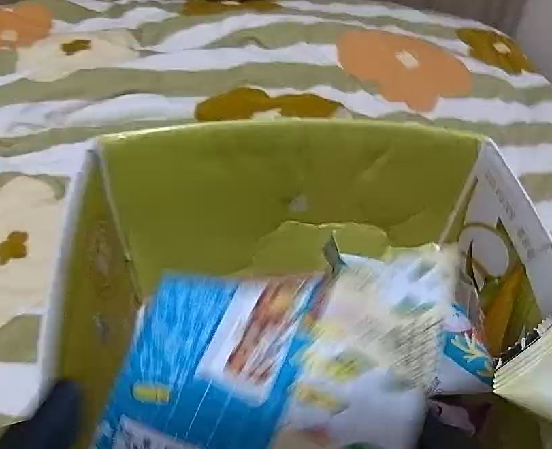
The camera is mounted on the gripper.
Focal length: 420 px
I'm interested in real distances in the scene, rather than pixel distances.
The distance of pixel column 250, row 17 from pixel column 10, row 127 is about 22.1 inches.
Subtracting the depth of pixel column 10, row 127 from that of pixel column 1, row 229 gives -3.5 inches.
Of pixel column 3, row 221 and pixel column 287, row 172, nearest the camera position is pixel column 287, row 172.
